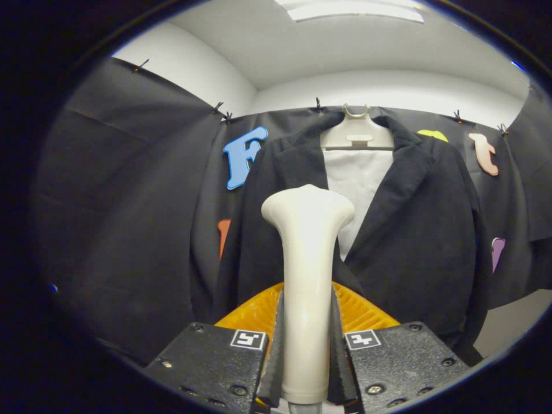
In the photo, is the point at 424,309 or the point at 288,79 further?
the point at 288,79

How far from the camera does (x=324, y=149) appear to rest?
0.925 ft

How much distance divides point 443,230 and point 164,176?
0.86 meters

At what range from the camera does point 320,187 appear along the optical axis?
24.2 cm

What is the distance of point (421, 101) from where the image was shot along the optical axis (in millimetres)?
662

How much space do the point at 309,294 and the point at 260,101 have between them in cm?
189.9

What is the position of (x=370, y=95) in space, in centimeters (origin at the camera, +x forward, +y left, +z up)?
(94.1, -60.6, 92.0)

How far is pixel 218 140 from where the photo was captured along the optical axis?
927mm

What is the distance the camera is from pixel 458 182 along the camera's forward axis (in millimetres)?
171

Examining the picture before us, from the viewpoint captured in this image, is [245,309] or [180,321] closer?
[245,309]

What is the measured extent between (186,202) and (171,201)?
0.08 metres

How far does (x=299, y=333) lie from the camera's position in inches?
3.42

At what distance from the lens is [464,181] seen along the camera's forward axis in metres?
0.17

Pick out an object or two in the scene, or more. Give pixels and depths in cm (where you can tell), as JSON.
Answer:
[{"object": "hanger", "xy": [357, 135]}, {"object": "steamer", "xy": [307, 276], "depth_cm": 11.5}, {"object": "jacket", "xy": [414, 230], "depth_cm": 17.6}]

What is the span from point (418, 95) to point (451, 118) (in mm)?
333

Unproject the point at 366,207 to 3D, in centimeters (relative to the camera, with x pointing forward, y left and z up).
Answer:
(21.6, -11.5, 0.0)

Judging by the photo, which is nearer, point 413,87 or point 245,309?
point 245,309

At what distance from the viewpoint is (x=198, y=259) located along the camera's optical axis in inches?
28.66
